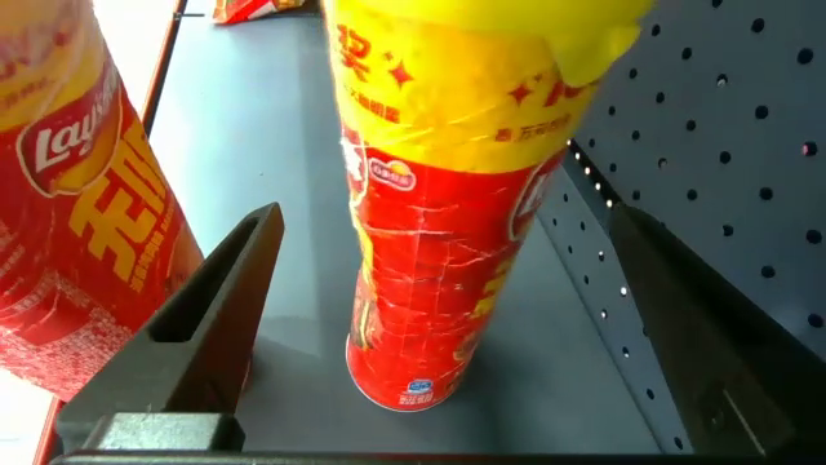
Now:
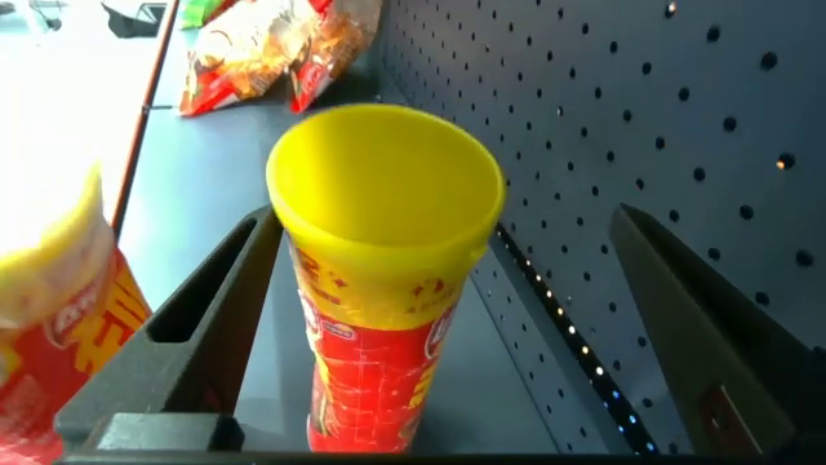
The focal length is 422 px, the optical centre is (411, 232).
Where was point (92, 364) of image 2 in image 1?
[92, 230]
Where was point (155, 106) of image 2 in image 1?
[187, 14]
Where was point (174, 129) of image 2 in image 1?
[207, 37]
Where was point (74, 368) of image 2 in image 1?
[67, 227]
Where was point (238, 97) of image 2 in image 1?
[275, 6]
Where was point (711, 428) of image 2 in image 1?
on the gripper
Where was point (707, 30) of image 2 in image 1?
out of view
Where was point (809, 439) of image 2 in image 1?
on the gripper
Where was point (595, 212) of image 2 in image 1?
[719, 109]
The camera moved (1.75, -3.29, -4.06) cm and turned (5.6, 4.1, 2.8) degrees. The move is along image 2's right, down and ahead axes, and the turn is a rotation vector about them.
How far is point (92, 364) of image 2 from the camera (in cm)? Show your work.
Same point in image 1: (92, 230)
Lens distortion: small
With the camera's turn undone = (92, 230) rotated by (-5.6, -4.1, -2.8) degrees = (41, 290)
Disparity in y = 290 - 364 = -74 px
Pixels from centre = 290 - 232 = 58 px
Depth = (focal length * move down - pixels from centre * move ahead) / disparity = (422 * (-3.29) - 58 * (-4.06)) / (-74) = (-1388.38 - (-235.48)) / (-74) = -1152.9 / (-74) = 15.6 cm
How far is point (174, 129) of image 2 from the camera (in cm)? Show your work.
Same point in image 1: (207, 37)
Lens distortion: small
With the camera's turn undone = (207, 37) rotated by (-5.6, -4.1, -2.8) degrees = (169, 89)
Disparity in y = 89 - 129 = -40 px
Pixels from centre = 89 - 232 = -143 px
Depth = (focal length * move down - pixels from centre * move ahead) / disparity = (422 * (-3.29) - (-143) * (-4.06)) / (-40) = (-1388.38 - 580.58) / (-40) = -1968.96 / (-40) = 49.2 cm
